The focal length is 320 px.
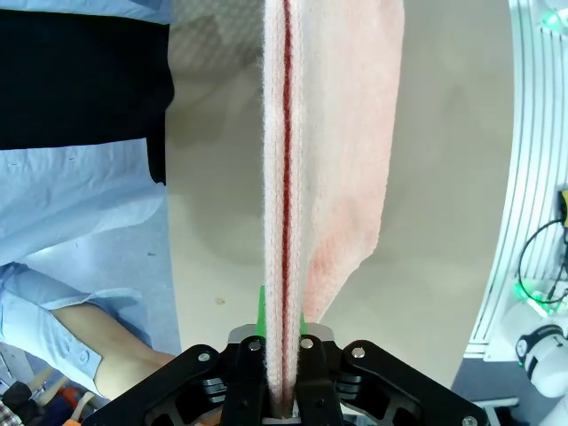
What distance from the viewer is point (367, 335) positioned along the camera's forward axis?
559 mm

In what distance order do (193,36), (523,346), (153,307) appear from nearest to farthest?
(193,36)
(523,346)
(153,307)

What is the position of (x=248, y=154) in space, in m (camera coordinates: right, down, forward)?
(-0.055, -0.104, 0.517)

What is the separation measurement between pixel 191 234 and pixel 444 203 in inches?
17.47

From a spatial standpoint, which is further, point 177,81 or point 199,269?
point 199,269

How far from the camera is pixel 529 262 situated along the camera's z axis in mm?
594

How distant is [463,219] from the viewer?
0.472 m

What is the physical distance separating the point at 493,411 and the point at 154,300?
7.497 feet

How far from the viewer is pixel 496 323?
0.648 meters

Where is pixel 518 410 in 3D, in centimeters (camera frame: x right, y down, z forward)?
(163.6, 133.1, 149.5)

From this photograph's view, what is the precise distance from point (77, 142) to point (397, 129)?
46.4cm

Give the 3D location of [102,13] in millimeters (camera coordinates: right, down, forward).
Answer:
(-253, -287, 335)

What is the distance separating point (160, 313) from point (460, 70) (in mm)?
1857

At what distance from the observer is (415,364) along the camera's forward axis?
557 mm

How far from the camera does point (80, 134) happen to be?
0.367 m

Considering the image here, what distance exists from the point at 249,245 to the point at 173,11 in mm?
451

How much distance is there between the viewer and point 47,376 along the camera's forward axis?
199.2cm

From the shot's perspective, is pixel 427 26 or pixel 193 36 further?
pixel 193 36

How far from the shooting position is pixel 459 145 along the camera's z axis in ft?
1.461

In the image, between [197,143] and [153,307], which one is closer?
[197,143]

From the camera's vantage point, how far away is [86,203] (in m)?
0.406

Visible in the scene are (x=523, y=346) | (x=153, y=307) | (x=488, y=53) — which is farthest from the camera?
(x=153, y=307)

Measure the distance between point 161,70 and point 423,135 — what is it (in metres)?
0.444
